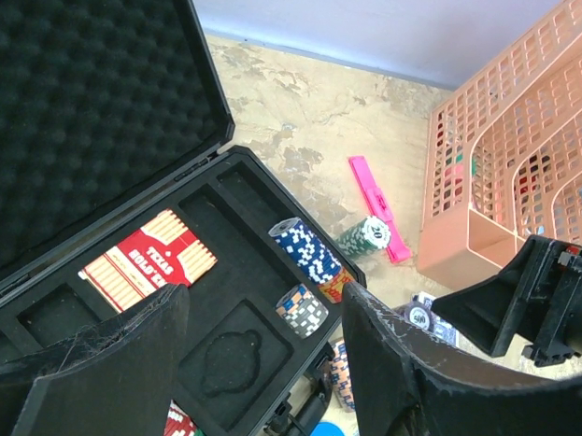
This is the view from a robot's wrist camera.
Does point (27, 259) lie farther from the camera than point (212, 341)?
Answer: No.
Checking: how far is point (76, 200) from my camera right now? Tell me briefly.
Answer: 33.1 centimetres.
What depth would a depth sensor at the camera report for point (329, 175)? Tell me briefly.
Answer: Looks like 54.6 centimetres.
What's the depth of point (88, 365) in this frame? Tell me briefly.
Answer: Maybe 7.2 centimetres.
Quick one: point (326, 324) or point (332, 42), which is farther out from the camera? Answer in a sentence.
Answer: Point (332, 42), it's more distant.
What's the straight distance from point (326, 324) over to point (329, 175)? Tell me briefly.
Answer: Looks like 22.5 centimetres.
